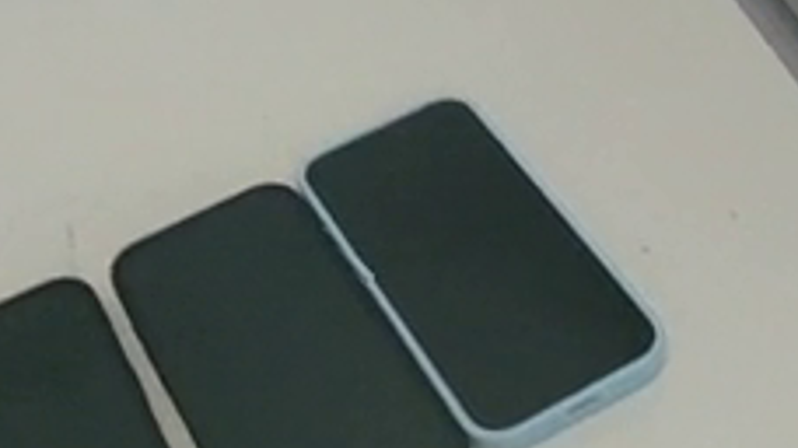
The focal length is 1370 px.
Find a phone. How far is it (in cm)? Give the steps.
Position in the image: (512, 316)
Opposite edges: (396, 328), (561, 216)
Span in pixels = √((561 − 396)² + (328 − 216)²) = 199 px
Actual span ≈ 7.2 cm
Depth = focal length × actual span ÷ span in pixels = 1370 × 7.2 ÷ 199 = 49.6 cm
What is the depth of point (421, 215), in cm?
48.8
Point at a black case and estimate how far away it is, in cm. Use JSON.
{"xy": [22, 404], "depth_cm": 45.6}
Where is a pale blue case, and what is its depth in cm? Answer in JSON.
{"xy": [498, 442], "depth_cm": 43.4}
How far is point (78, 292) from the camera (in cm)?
48.2
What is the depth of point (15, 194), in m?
0.53
